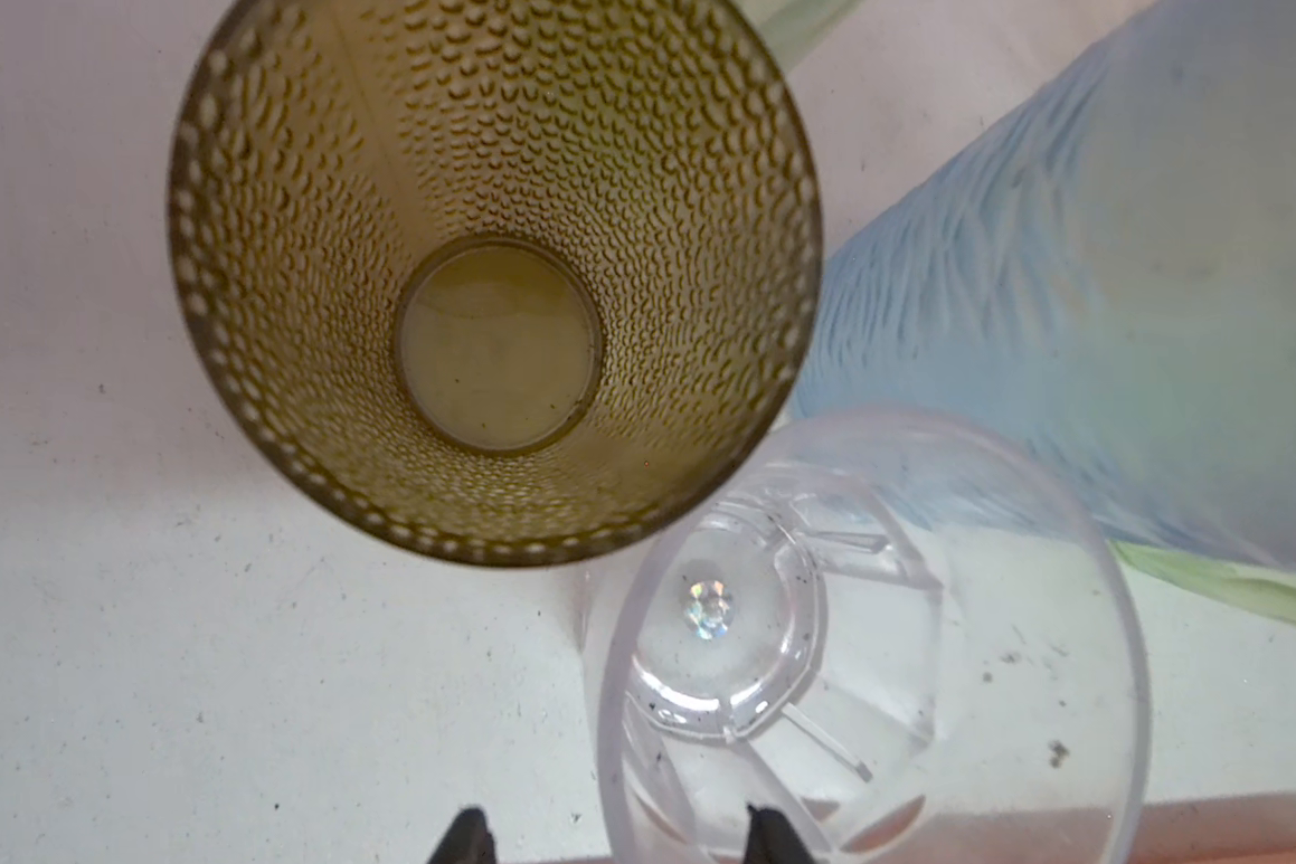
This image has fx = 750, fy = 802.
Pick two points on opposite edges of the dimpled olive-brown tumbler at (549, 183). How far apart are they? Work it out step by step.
True span ~ 7.6 cm
Edges: (234, 414), (754, 34)
Span in the image = sqrt((754 - 234)**2 + (414 - 34)**2) = 644 px
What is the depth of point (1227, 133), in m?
0.07
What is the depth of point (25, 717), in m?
0.16
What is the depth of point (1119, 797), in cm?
11.1
